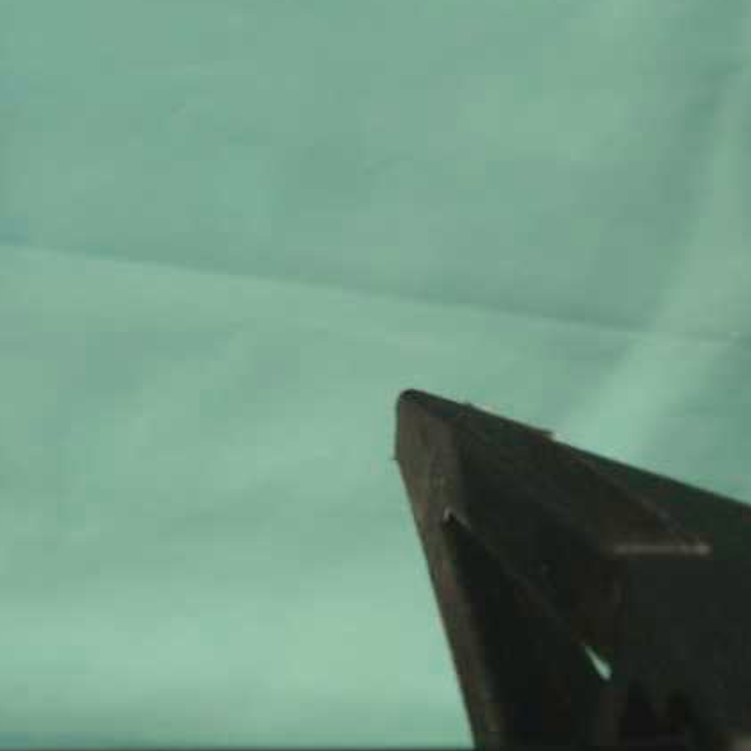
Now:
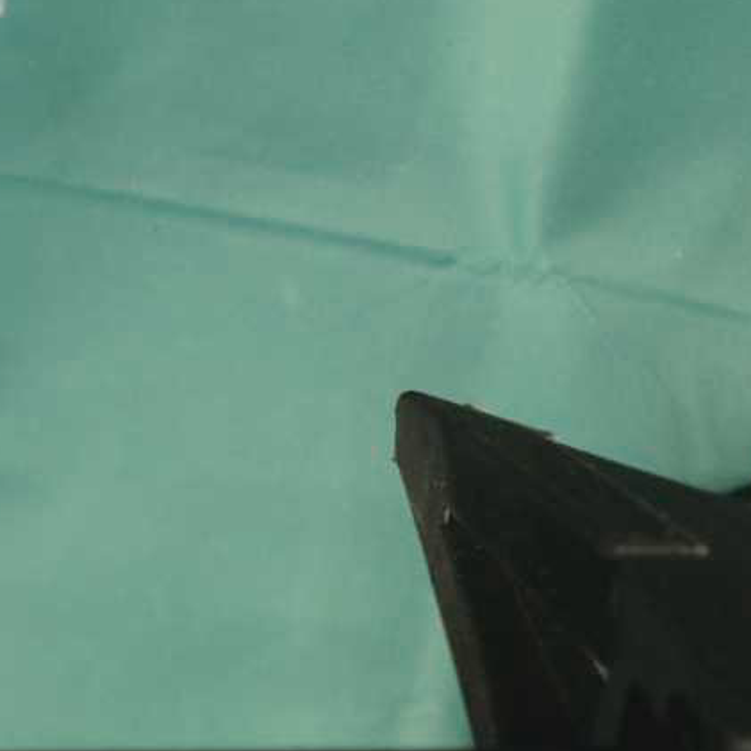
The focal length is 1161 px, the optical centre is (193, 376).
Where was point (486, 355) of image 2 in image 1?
out of view
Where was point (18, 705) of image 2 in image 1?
[292, 113]
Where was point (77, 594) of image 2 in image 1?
out of view
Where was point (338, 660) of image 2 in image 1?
[653, 34]
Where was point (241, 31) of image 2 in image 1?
out of view
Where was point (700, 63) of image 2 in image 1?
out of view
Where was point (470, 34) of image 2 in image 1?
out of view
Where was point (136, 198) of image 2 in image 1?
out of view
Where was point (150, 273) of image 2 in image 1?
out of view
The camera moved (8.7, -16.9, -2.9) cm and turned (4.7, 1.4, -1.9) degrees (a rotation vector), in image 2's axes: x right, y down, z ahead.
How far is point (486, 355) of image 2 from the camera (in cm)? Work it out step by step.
In image 1: out of view, so can't triangulate
Depth by eye ≈ 36.5 cm
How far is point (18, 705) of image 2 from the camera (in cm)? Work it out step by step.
In image 1: (292, 113)
Lens distortion: small
Without the rotation = (292, 113) rotated by (-4.7, -1.4, 1.9) degrees = (269, 215)
Shift in y = 215 − 705 = -490 px
Pixels from centre = 215 − 376 = -161 px
Depth = (focal length × move down − pixels from centre × move ahead) / shift = (1161 × (-16.9) − (-161) × (-2.9)) / (-490) = (-19620.9 − 466.9) / (-490) = -20087.8 / (-490) = 41.0 cm
